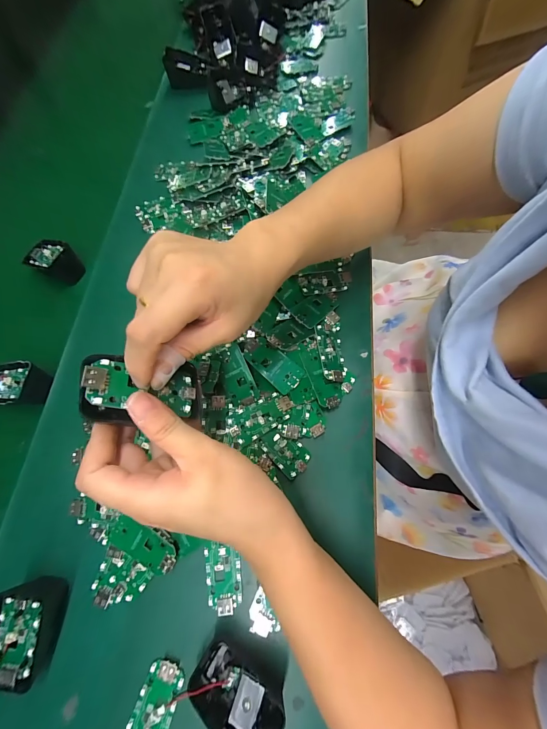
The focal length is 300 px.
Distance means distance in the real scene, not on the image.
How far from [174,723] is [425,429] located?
0.332 m

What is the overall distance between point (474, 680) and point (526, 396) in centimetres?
18.5

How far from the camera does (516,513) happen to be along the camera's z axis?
163 mm

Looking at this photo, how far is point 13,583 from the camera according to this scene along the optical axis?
258 millimetres

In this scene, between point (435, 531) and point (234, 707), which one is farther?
point (435, 531)

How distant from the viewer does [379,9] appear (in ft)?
2.090

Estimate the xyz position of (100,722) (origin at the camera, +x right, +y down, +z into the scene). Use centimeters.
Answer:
(-13.6, 28.0, 23.4)

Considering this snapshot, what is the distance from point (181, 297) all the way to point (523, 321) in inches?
9.09

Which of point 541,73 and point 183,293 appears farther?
point 541,73

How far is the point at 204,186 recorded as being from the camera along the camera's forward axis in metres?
0.391

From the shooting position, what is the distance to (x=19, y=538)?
0.272 meters

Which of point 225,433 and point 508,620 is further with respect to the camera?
point 508,620

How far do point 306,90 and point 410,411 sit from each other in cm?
51.7

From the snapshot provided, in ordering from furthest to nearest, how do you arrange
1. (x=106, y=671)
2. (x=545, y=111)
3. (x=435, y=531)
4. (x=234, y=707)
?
(x=435, y=531) → (x=106, y=671) → (x=234, y=707) → (x=545, y=111)

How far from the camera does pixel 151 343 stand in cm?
15.1

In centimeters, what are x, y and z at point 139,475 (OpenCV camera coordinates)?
(-7.5, 6.2, 16.7)

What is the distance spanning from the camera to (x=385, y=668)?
167 millimetres

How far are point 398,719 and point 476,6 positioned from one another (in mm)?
1152

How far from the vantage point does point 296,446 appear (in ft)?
0.958

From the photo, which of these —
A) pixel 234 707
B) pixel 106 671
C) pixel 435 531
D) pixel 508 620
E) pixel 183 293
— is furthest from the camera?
pixel 508 620

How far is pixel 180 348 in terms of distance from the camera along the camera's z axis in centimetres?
18.0

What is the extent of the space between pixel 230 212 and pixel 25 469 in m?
0.354

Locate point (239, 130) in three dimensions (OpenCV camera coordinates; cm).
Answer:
(-4.8, -33.4, 42.7)
